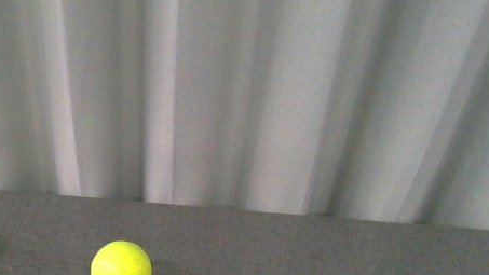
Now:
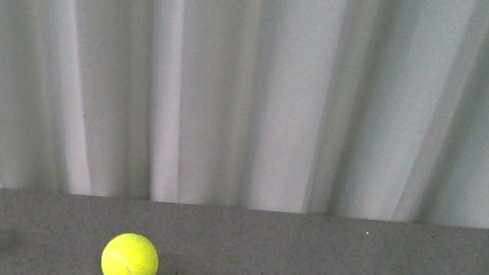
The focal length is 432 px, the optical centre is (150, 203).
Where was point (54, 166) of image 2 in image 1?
[42, 166]
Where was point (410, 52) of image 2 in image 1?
[419, 46]
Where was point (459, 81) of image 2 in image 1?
[469, 76]
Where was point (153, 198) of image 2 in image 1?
[147, 200]
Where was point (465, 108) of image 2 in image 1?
[475, 105]
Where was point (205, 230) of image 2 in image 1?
[201, 234]
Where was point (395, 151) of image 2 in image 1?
[401, 150]
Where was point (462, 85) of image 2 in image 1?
[472, 81]
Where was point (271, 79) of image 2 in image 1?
[271, 74]
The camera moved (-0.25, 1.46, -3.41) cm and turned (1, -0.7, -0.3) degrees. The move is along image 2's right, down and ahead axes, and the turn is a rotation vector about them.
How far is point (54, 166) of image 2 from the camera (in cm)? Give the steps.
Match in image 1: (42, 166)
Lens distortion: small
Without the rotation = (42, 166) rotated by (-1, 0.7, 0.3) degrees = (48, 173)
Parallax in y = 173 - 166 = 7 px, too small to triangulate
Estimated depth ≈ 75.5 cm
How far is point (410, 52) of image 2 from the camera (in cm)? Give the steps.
Match in image 1: (419, 46)
Lens distortion: small
Without the rotation = (419, 46) rotated by (-1, 0.7, 0.3) degrees = (425, 55)
Parallax in x = 425 - 410 = 15 px
Pixels from centre = 425 - 150 = 275 px
Depth = (focal length · move right - pixels from centre · move ahead) / parallax = (432 · (-0.25) - 275 · (-3.41)) / 15 = (-108 - (-937.75)) / 15 = 829.75 / 15 = 55.3 cm
